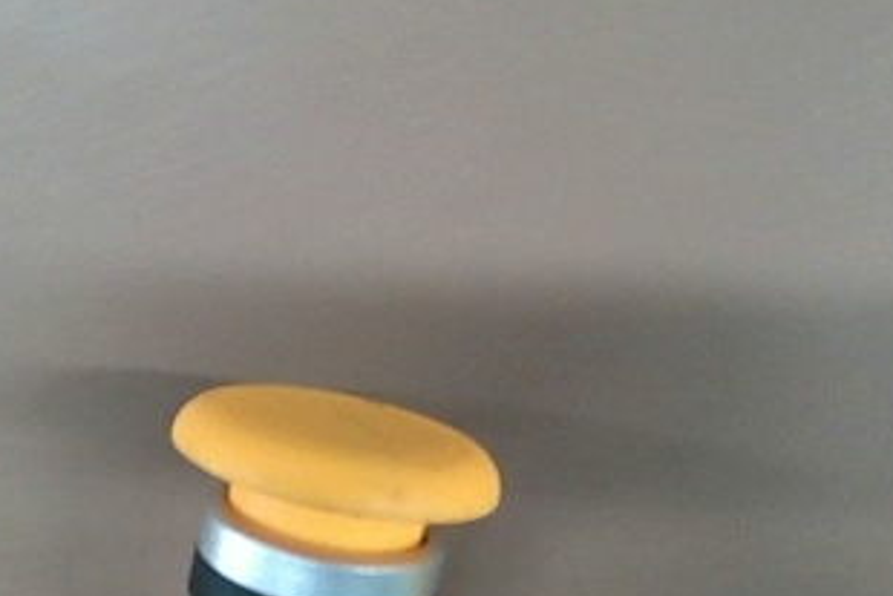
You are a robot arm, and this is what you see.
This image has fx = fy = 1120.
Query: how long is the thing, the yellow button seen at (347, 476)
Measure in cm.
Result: 3.6 centimeters
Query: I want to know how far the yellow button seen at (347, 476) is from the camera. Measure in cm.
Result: 11.7 centimeters
